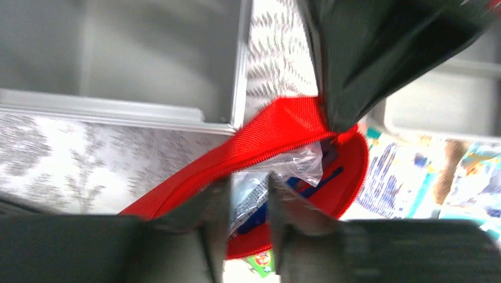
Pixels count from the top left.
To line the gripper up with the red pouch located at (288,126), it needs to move 2cm to the right.
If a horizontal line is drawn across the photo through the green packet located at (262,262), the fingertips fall above it.
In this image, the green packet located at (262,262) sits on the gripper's right.
